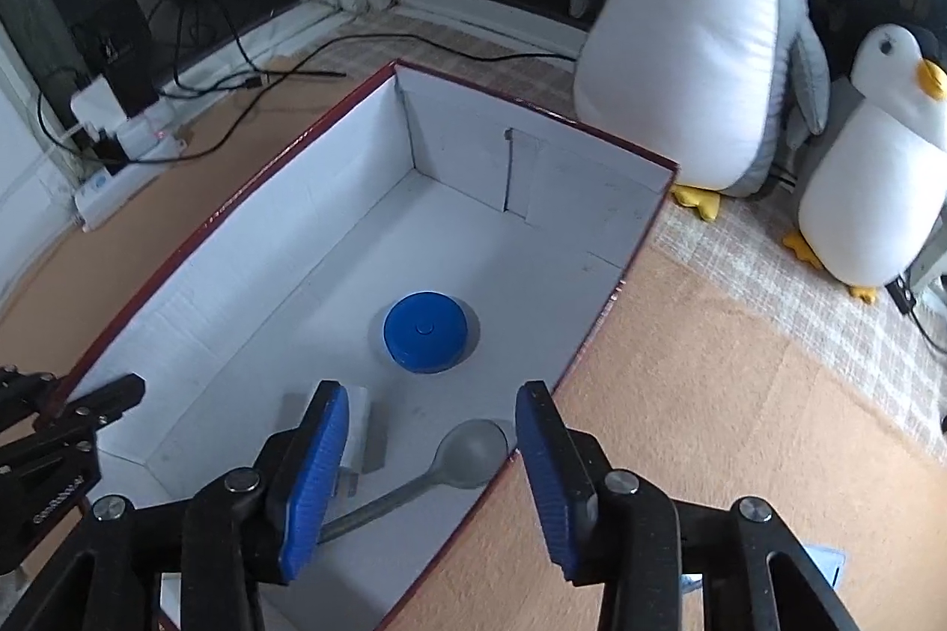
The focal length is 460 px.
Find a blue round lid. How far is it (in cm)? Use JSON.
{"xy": [426, 329], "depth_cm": 27.1}
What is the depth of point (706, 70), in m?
0.237
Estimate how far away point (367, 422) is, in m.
0.256
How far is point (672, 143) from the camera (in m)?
0.285
